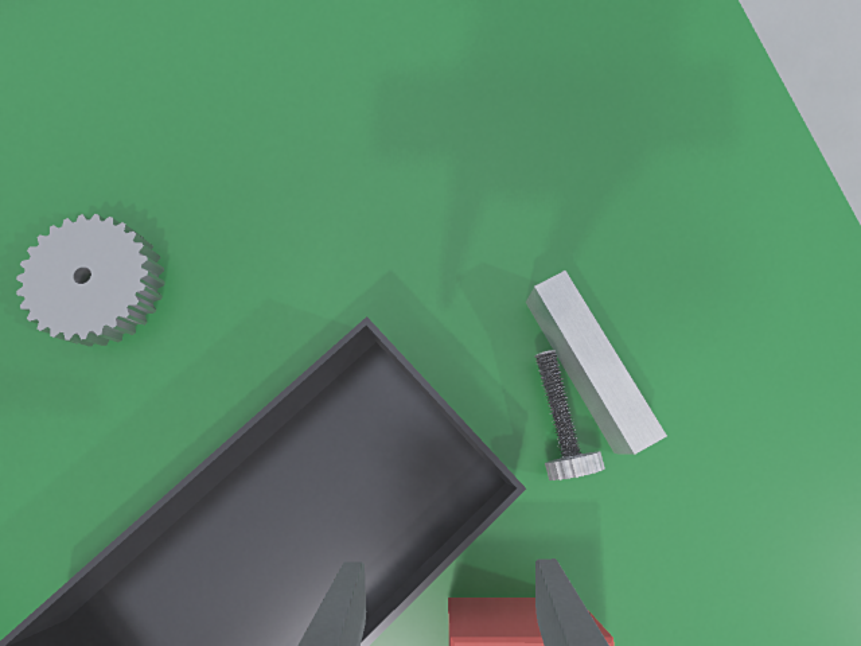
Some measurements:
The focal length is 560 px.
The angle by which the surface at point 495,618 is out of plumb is 0 deg.
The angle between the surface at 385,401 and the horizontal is 0 deg.
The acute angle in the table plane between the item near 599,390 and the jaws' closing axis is 63 deg.
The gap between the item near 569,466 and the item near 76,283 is 5.7 inches.
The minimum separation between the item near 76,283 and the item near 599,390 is 5.5 inches.
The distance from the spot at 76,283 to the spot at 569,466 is 7.4 inches.
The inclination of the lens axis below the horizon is 77 deg.
